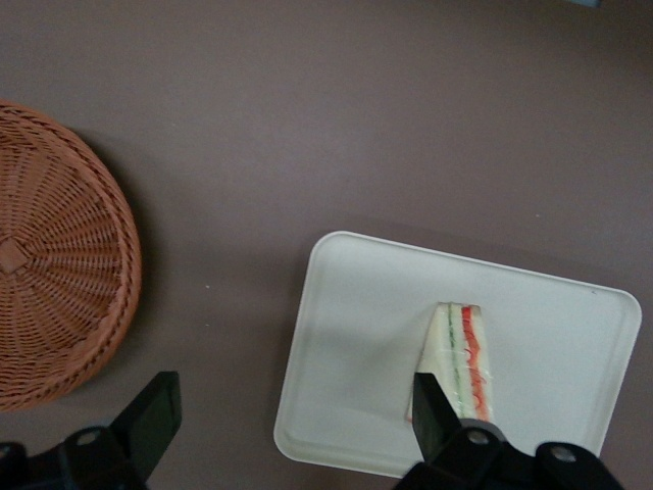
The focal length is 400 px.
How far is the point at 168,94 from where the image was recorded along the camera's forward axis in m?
0.402

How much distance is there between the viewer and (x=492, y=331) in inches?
17.49

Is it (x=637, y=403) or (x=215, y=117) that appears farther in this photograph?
(x=637, y=403)

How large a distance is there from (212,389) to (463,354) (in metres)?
0.274

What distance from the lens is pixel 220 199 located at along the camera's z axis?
41.7 cm

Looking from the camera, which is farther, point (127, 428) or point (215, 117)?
point (215, 117)

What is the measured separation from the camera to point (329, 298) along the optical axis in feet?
1.418

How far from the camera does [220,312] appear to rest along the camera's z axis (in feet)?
1.416

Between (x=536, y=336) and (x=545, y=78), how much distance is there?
281mm

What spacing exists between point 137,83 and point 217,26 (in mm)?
100

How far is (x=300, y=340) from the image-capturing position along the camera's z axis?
43.7 cm

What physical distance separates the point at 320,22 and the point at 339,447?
461mm

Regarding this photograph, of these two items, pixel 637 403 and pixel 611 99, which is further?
pixel 637 403

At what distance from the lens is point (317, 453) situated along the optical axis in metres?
0.451

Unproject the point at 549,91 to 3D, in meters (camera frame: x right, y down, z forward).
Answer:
(0.233, -0.168, 0.415)

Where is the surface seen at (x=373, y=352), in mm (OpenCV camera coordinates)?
(50, 114, 442)

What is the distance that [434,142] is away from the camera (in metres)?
0.418

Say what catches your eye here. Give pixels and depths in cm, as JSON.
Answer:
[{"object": "sandwich", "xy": [461, 357], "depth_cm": 39.3}, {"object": "cream tray", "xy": [357, 327], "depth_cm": 43.8}, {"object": "reddish-brown wicker basket", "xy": [52, 296], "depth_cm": 40.6}]
